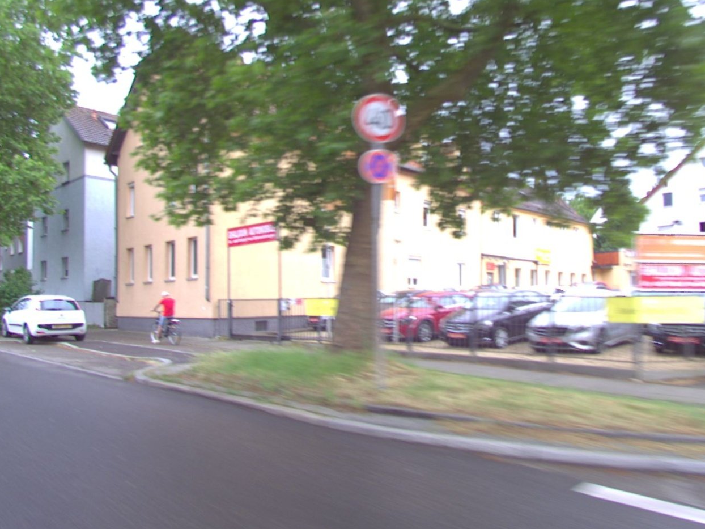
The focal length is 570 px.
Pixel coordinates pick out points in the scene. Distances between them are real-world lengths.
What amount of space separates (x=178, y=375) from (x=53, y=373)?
3.08 m

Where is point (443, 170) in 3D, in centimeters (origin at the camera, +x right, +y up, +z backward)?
(149, 148, -913)

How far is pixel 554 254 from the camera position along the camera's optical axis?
133ft

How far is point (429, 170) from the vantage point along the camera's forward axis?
9290mm

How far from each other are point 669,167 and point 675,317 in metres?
3.37

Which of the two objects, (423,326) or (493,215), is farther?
(423,326)

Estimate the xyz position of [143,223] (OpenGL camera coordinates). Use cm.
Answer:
(-913, 173, -2600)

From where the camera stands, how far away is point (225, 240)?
869 inches

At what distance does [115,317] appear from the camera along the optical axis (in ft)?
97.3

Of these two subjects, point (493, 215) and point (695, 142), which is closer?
point (695, 142)

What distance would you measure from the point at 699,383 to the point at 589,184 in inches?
164

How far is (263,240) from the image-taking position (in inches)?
761

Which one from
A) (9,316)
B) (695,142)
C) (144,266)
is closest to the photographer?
(695,142)

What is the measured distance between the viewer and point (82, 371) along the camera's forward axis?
11786 mm

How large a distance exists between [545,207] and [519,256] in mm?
27890

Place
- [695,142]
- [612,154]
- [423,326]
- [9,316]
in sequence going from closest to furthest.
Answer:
[695,142] → [612,154] → [423,326] → [9,316]

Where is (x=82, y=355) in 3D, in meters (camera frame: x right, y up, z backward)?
(-7.39, -2.45, -16.30)

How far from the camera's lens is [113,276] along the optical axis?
3215 centimetres

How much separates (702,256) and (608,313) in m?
2.66

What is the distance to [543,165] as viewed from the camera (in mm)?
11396

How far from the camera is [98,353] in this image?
16.7 meters

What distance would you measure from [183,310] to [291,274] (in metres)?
4.45
